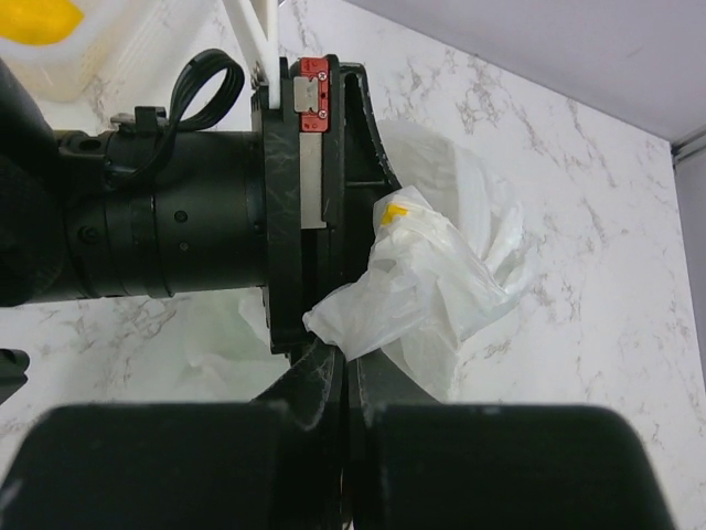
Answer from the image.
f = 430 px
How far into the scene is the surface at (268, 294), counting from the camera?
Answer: Close to 5.4 inches.
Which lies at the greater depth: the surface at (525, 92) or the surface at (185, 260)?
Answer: The surface at (525, 92), it's more distant.
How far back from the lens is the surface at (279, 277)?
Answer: Roughly 5.3 inches from the viewpoint.
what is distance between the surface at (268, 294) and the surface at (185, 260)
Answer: ~1.1 inches
